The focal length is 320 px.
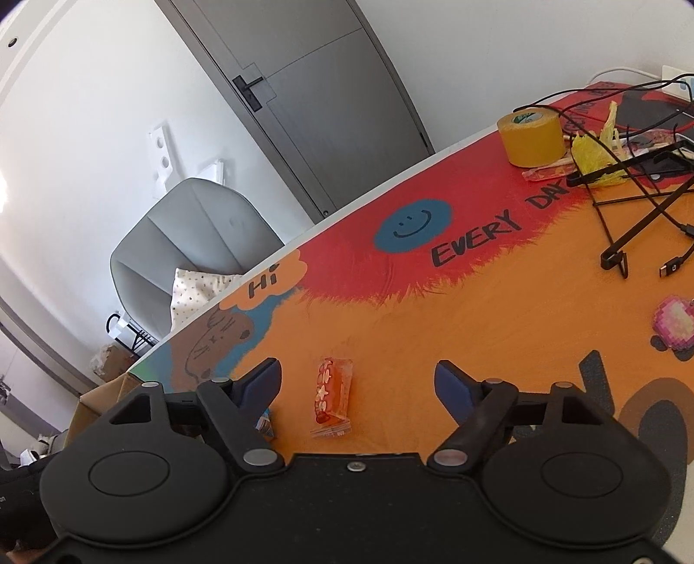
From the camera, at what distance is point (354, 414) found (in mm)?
218

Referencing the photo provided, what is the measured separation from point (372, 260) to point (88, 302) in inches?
94.46

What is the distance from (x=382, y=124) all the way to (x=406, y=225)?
60.03 inches

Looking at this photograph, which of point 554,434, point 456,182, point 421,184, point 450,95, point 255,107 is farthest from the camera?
point 255,107

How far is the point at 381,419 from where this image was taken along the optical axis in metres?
0.206

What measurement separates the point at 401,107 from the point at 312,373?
1721 mm

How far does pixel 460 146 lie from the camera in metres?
0.418

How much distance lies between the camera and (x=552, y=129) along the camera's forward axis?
26.8 centimetres

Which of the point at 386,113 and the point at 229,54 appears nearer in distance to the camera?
the point at 229,54

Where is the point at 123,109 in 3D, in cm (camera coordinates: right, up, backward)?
(-124.3, 94.3, -119.4)

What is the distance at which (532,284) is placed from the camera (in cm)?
21.5

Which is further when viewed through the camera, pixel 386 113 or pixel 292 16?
pixel 386 113

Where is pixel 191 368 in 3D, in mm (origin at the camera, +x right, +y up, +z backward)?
(-211, -105, -368)

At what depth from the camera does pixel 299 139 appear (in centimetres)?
157.5

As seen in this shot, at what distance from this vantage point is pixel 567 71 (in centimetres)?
49.0

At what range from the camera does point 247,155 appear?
5.098 ft

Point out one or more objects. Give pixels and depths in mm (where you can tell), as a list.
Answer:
- orange packet [331, 395]: 211 mm
- blue packet [264, 424]
- pink keychain [675, 322]

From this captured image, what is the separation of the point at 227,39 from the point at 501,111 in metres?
1.325
